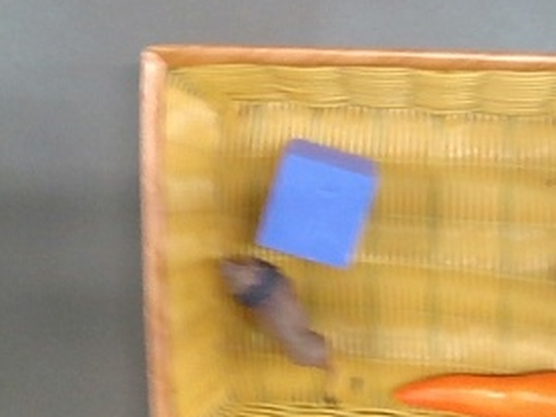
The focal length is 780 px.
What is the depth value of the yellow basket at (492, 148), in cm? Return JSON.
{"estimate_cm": 52.8}

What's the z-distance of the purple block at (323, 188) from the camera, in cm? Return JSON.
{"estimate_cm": 48.0}

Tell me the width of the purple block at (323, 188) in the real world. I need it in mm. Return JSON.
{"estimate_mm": 61}

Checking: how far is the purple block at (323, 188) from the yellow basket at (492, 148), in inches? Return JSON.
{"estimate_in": 5.0}

